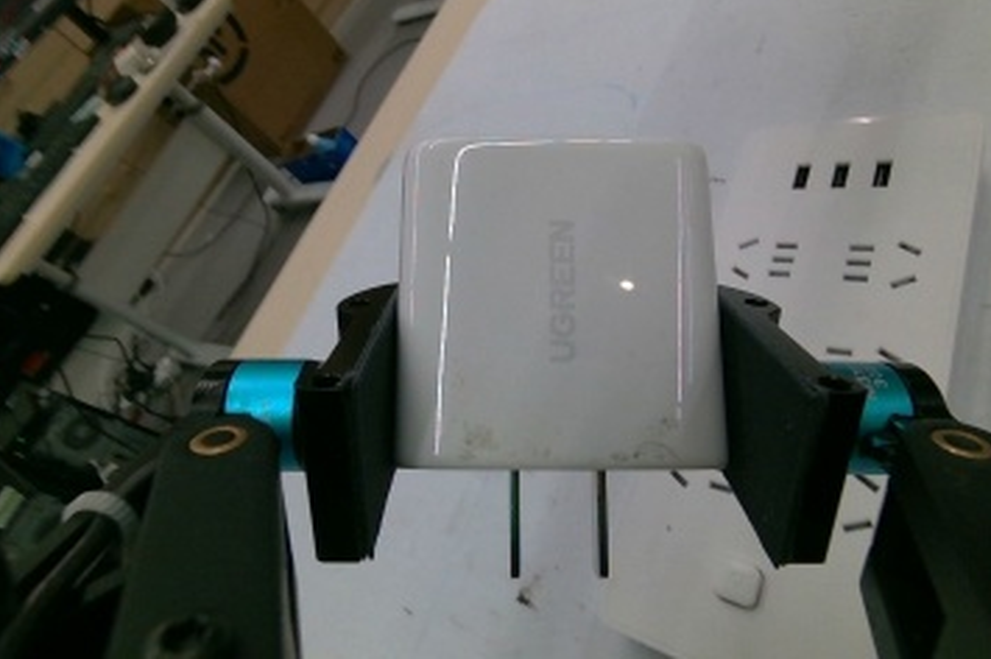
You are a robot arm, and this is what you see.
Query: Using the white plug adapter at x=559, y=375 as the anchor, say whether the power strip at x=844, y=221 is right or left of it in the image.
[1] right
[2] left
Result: [1]
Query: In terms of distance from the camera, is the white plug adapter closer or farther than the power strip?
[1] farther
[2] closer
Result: [2]
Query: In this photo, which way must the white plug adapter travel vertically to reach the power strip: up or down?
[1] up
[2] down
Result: [1]
